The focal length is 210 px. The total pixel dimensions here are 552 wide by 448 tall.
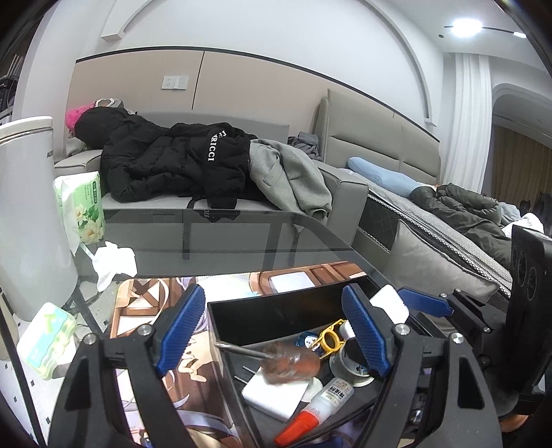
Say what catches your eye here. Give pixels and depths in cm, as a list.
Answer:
- crumpled tissue (114, 260): 23.5 cm
- black open box (276, 303): 17.5 cm
- white block (276, 393): 12.7 cm
- round tin (348, 362): 16.9 cm
- glue bottle (321, 401): 12.8 cm
- orange-handled screwdriver (286, 360): 13.5 cm

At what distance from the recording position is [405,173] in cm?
173.6

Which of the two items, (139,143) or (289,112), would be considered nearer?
(139,143)

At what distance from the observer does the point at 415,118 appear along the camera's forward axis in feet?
5.576

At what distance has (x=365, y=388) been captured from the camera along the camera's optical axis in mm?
154

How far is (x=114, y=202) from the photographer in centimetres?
61.6

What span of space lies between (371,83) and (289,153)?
1.360 metres

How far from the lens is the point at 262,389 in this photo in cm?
12.8

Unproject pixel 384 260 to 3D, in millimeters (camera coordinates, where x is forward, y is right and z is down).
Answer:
(928, 536, 152)

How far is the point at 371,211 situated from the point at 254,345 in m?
1.005

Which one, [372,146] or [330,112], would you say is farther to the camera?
[372,146]

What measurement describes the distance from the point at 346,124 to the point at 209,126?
3.422 feet

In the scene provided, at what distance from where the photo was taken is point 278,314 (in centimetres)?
18.3

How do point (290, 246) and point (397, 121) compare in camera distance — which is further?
point (397, 121)

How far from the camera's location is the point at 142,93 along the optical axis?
3.135 ft

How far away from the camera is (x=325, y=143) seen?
134.5cm

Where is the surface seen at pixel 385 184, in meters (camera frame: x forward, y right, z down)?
(1.115, 0.657, -0.265)

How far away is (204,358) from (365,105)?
182.6 cm
